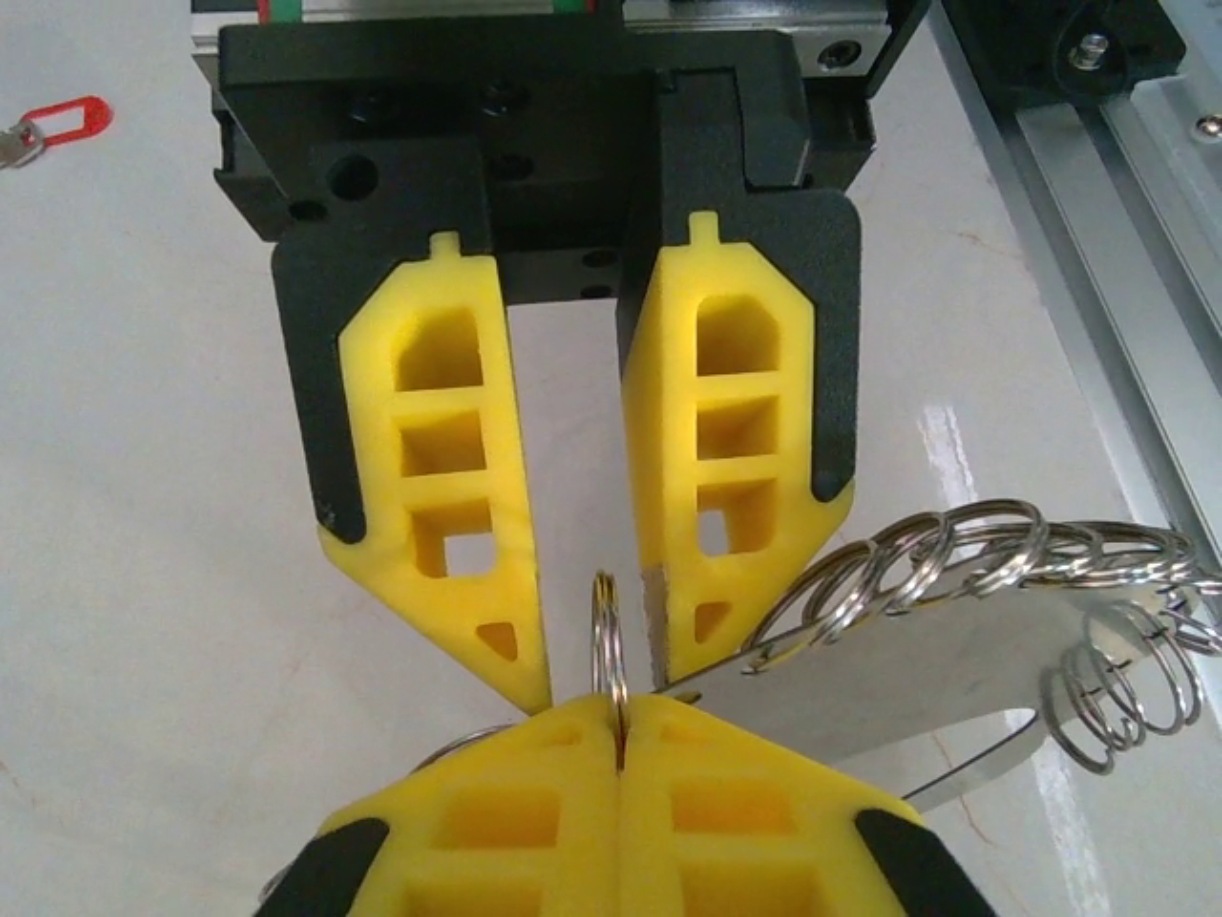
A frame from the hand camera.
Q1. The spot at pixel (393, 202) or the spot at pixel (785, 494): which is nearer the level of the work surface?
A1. The spot at pixel (785, 494).

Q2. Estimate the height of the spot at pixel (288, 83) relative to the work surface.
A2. Around 16.8 cm.

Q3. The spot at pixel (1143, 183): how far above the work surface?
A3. Around 0.0 cm.

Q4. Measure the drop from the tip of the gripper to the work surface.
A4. Around 12.3 cm.

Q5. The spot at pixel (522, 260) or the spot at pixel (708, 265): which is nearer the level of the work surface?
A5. The spot at pixel (522, 260).

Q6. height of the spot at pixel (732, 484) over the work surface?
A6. Around 12.9 cm.

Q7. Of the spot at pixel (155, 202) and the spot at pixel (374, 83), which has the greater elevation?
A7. The spot at pixel (374, 83).

